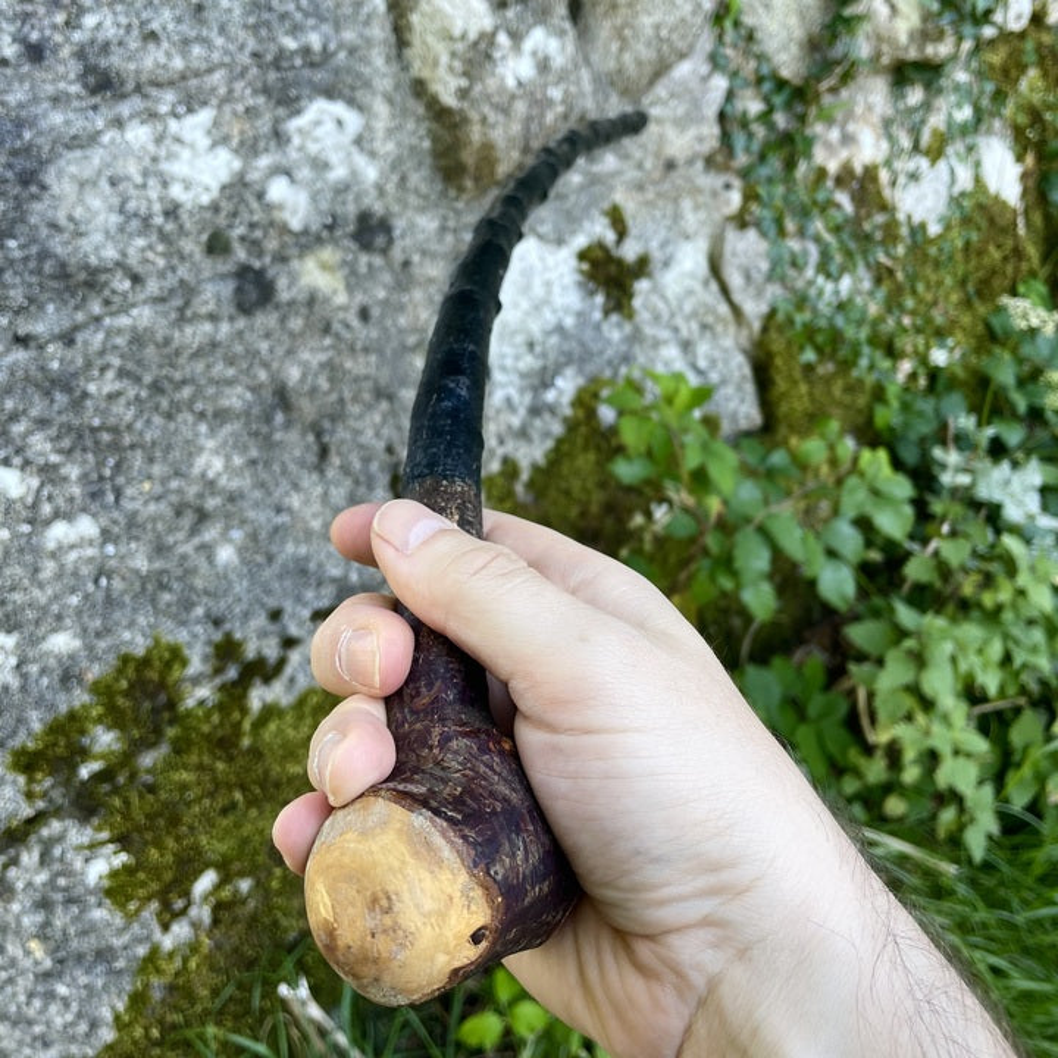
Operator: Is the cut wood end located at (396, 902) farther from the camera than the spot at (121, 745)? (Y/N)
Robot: N
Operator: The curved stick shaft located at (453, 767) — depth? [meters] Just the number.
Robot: 0.409
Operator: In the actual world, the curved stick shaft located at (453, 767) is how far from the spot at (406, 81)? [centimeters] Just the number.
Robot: 31.8
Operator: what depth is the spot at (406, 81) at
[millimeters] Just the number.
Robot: 601
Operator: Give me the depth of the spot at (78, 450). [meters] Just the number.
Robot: 0.521
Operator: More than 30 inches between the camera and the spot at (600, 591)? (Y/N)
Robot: N
